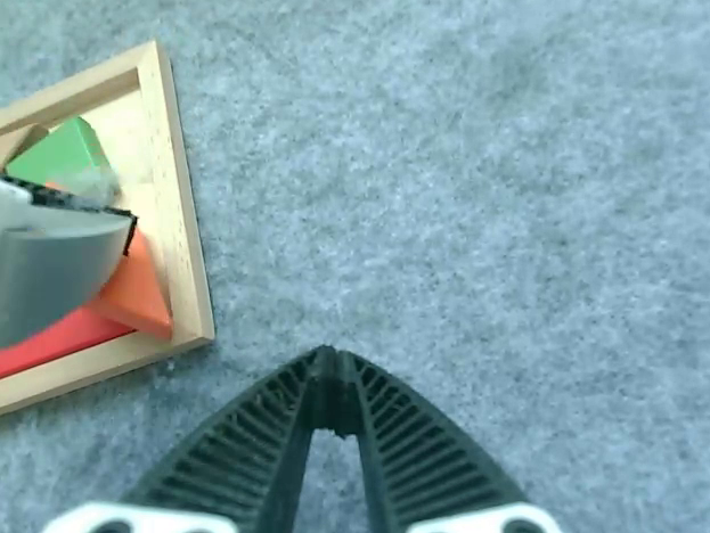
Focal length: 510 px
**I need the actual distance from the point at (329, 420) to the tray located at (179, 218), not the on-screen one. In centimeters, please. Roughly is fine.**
9 centimeters

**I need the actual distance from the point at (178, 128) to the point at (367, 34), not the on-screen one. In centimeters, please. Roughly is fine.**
8 centimeters

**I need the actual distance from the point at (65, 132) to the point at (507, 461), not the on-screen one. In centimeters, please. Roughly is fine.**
19 centimeters

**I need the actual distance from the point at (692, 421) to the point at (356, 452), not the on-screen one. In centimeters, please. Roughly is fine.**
9 centimeters

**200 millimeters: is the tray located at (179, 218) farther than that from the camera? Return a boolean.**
false

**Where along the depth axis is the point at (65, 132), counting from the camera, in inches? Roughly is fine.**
8 inches

